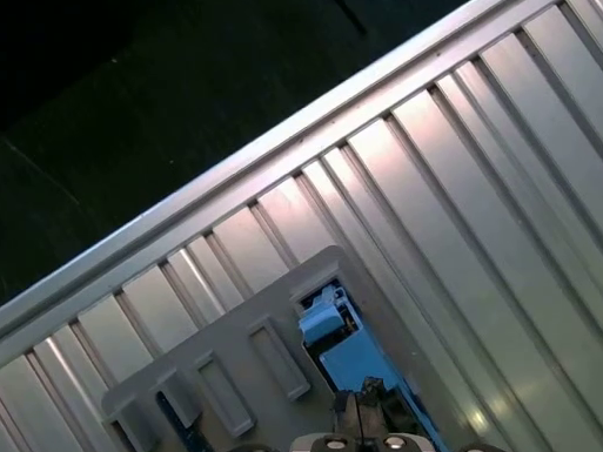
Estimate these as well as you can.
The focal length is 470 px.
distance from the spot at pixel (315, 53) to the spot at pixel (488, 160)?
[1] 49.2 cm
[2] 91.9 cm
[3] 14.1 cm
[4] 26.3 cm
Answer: 2
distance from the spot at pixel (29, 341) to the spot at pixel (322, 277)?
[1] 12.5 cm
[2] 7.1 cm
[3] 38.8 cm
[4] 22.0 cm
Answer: 4
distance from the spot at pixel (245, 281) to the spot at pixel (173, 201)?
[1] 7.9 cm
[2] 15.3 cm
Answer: 1
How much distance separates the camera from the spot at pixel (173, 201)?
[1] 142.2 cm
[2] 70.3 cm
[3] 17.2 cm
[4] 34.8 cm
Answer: 4
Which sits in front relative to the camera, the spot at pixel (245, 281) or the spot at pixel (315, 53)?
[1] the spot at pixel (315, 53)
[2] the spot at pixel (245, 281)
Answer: 2
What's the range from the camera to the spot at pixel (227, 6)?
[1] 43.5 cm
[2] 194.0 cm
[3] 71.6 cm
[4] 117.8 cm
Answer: 4
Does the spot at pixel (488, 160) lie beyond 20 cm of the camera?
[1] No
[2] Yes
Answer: 2
